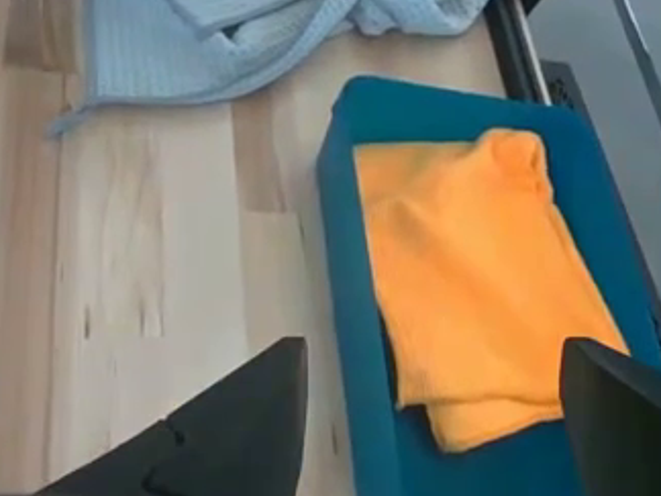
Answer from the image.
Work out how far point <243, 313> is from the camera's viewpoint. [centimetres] I'd say 37.1 centimetres.
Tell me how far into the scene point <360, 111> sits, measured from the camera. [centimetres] It's about 40.4 centimetres away.
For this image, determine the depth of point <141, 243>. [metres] About 0.370 metres.
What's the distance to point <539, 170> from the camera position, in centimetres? Estimated at 44.3 centimetres.
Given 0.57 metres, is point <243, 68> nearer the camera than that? Yep
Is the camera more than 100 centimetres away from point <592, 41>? Yep
